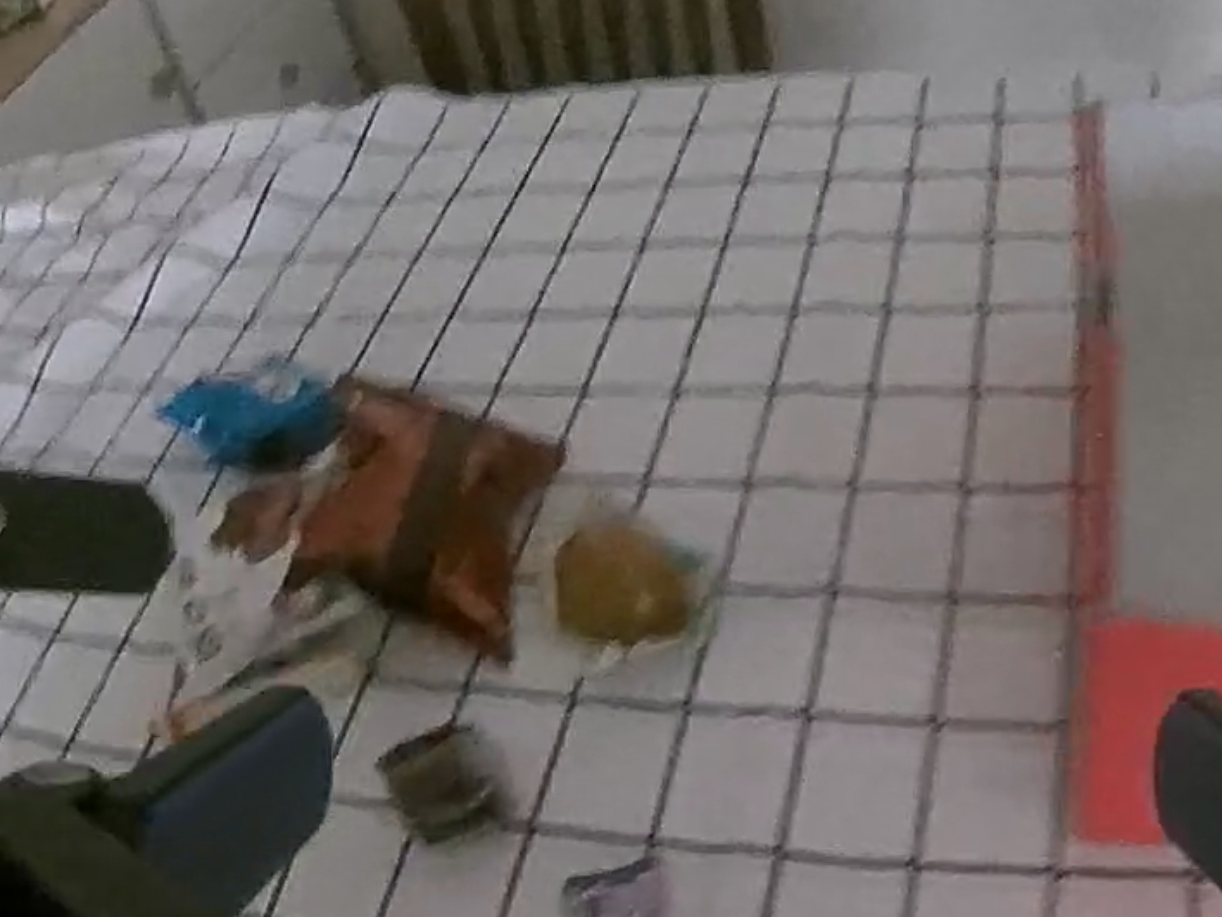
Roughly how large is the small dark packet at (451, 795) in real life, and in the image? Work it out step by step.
True span: about 3.2 cm
Edges: (425, 733), (468, 835)
Span in pixels = sqrt((468 - 425)^2 + (835 - 733)^2) = 111 px
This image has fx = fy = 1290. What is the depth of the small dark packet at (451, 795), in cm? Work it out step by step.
Depth = focal length * true span / span in pixels = 1290 * 3.2 / 111 = 37.2 cm
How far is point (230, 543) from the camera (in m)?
0.43
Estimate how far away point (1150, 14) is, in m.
1.23
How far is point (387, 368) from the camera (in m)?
0.54
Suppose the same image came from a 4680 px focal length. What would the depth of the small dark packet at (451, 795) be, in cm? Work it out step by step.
Depth = focal length * true span / span in pixels = 4680 * 3.2 / 111 = 134.9 cm
